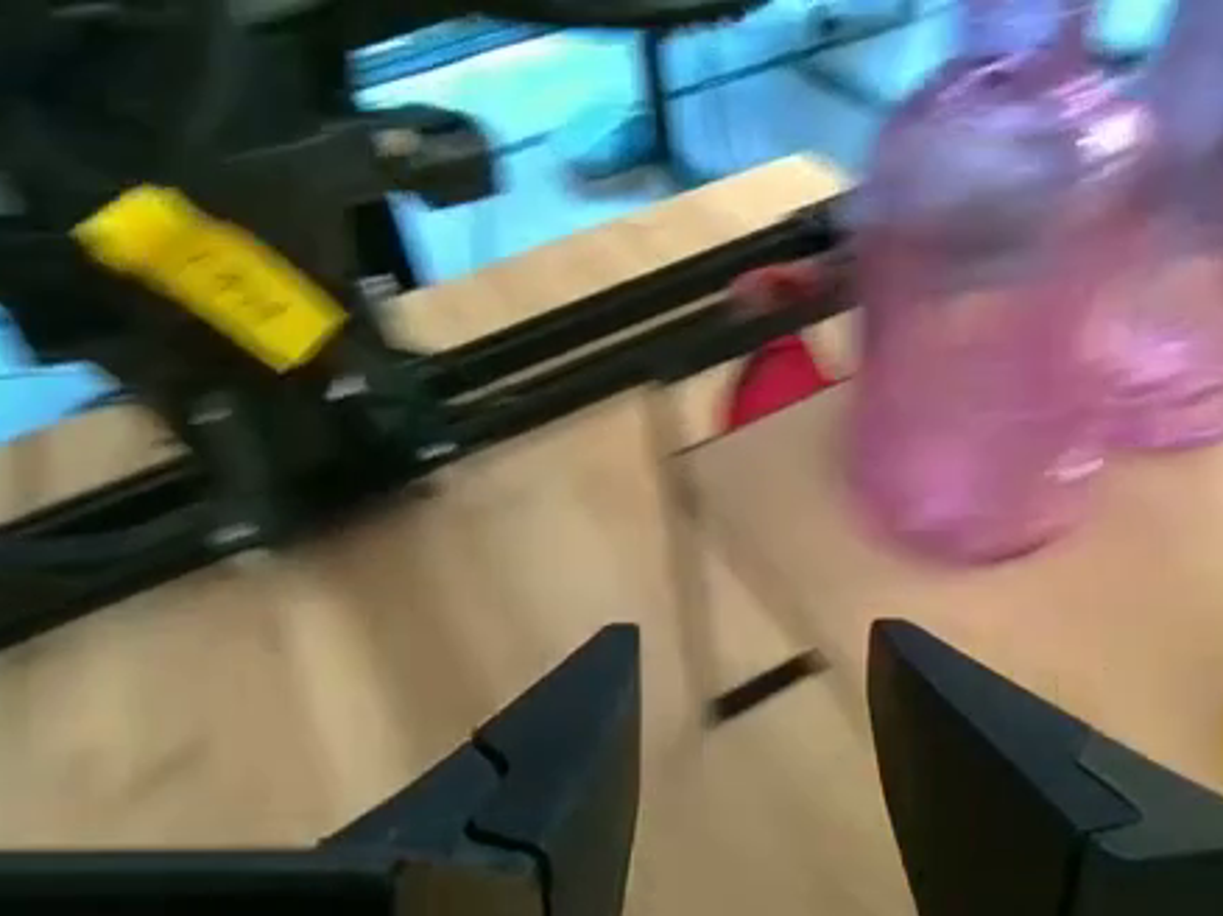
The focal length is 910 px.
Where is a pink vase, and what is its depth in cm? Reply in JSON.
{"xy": [1006, 149], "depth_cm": 16.9}
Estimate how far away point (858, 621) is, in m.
0.22
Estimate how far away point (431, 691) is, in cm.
39.6
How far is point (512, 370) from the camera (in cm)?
54.1
